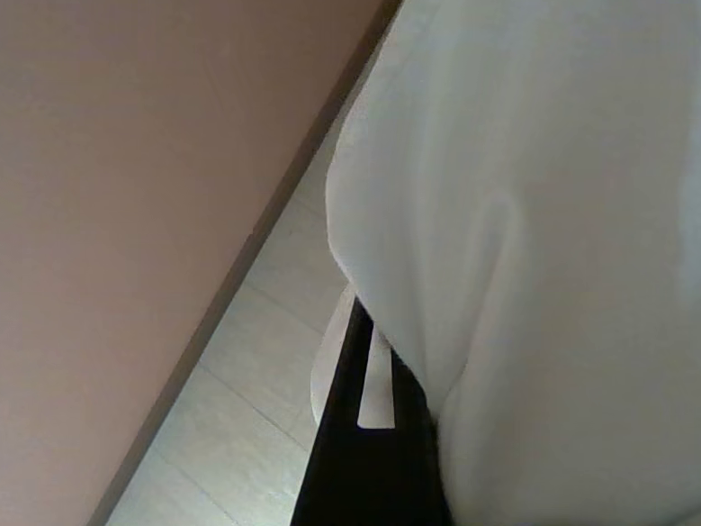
How far does pixel [252, 362] lie from the point of view of this shot?
=> roughly 1.25 meters
What depth does the camera see pixel [289, 302] at?
=> roughly 1.22 meters
Tell me how far into the scene pixel [207, 329] sits, measured from the camera.
=> roughly 1.30 meters
How far back from the lens is pixel [226, 414]?
=> roughly 1.26 meters
If I'm looking through this camera, how far away is pixel [259, 385]?
=> roughly 1.23 meters
At what distance from the camera does pixel [227, 524] appear?
=> roughly 1.21 meters
